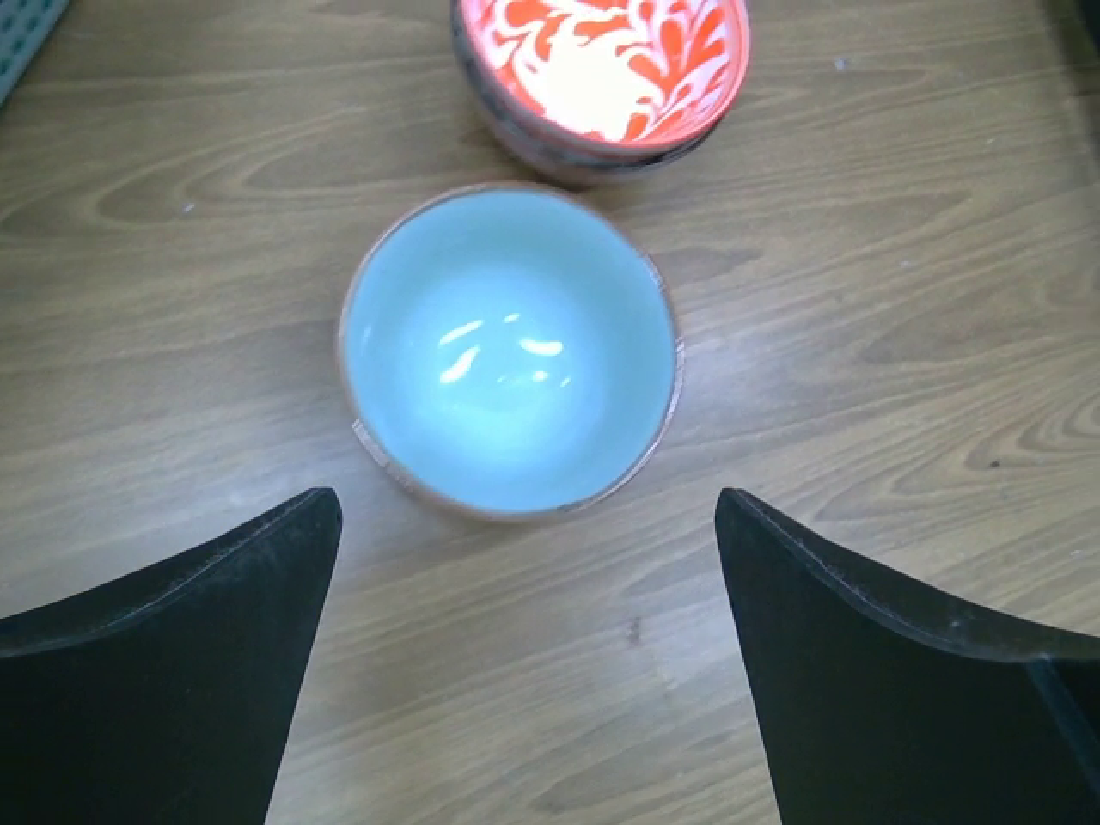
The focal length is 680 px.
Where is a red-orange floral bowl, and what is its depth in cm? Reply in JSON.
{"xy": [602, 78], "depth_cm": 29.7}
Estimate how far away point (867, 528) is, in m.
0.319
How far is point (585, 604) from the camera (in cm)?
28.5
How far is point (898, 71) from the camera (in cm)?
36.4
